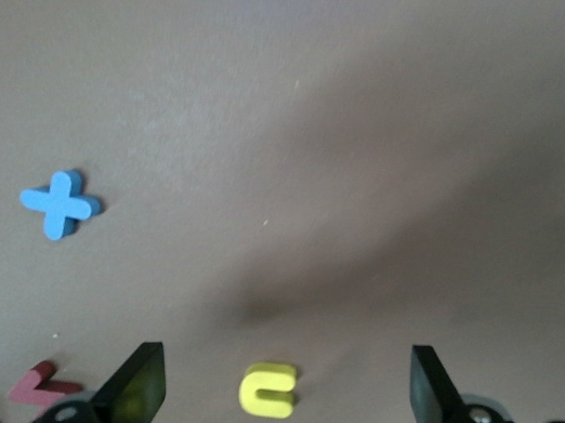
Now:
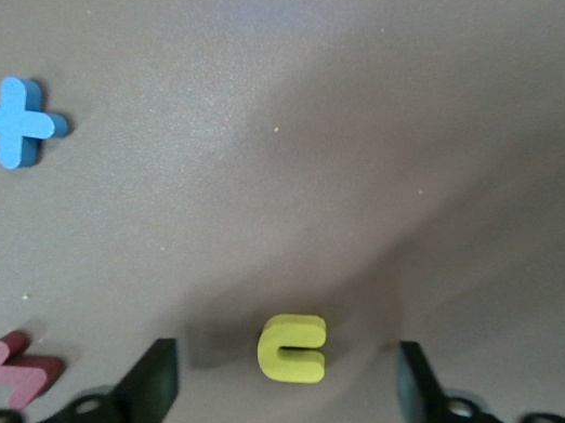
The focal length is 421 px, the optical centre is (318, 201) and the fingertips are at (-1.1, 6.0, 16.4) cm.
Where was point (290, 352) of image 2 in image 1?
[265, 394]
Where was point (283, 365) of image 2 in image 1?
[259, 403]
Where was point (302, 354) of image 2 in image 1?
[275, 395]
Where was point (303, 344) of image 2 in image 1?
[276, 388]
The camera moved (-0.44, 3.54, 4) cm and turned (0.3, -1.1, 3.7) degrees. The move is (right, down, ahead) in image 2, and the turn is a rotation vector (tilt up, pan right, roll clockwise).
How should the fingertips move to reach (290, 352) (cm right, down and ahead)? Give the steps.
Match in image 1: (265, 394)
Lens distortion: small
With the camera's turn undone = (265, 394) rotated by (-0.3, 1.1, -3.7) degrees = (286, 399)
Disparity in y = 399 - 352 = 47 px
Pixels from centre = 399 - 201 = 198 px
Depth = (focal length × move down - pixels from centre × move ahead) / disparity = (421 × 3.54 - 198 × 4) / 47 = (1490.34 - 792) / 47 = 698.34 / 47 = 14.9 cm
Right of the camera = (x - centre x) × depth / focal length = (290 - 318) × 14.9 / 421 = -1.0 cm
Down from the camera = (y - centre y) × depth / focal length = (352 - 201) × 14.9 / 421 = 5.3 cm
From the fingertips = (right, down, depth) - fingertips = (-1.0, 5.3, 14.9) - (-1.1, 6.0, 16.4) = (0.1, -0.7, -1.5) cm
Between the fingers? yes
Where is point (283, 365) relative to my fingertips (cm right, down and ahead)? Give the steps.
Match in image 1: (259, 403)
Lens distortion: small
With the camera's turn undone = (259, 403) rotated by (-0.3, 1.1, -3.7) degrees = (280, 408)
Disparity in y = 408 - 365 = 43 px
Pixels from centre = 408 - 201 = 207 px
Depth = (focal length × move down - pixels from centre × move ahead) / disparity = (421 × 3.54 - 207 × 4) / 43 = (1490.34 - 828) / 43 = 662.34 / 43 = 15.4 cm
Right of the camera = (x - centre x) × depth / focal length = (283 - 318) × 15.4 / 421 = -1.3 cm
Down from the camera = (y - centre y) × depth / focal length = (365 - 201) × 15.4 / 421 = 6.0 cm
From the fingertips = (right, down, depth) - fingertips = (-1.3, 6.0, 15.4) - (-1.1, 6.0, 16.4) = (-0.2, 0.0, -1.0) cm
Between the fingers? yes
